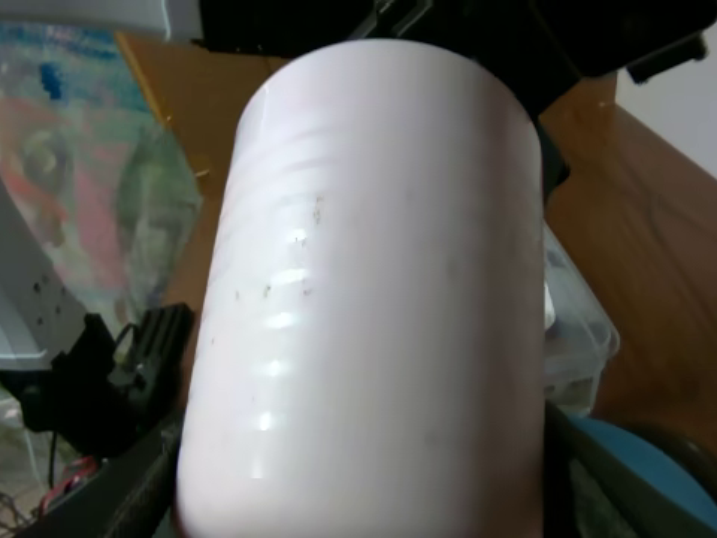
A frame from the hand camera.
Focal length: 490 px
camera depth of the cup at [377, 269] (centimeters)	7.3
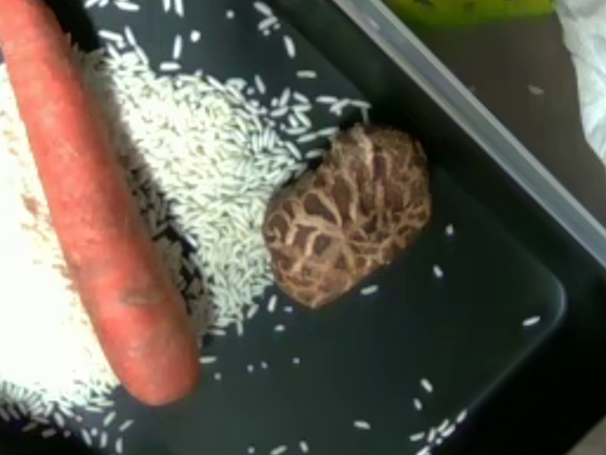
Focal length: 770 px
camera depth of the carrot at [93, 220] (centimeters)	22.4
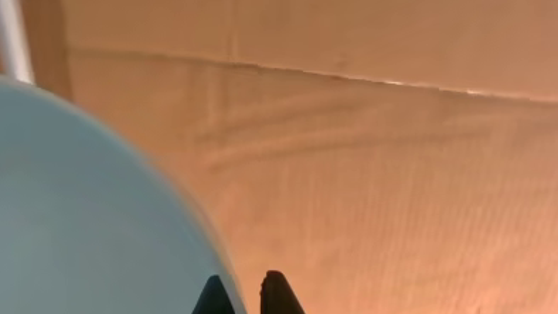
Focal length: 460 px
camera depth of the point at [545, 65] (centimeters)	32.3
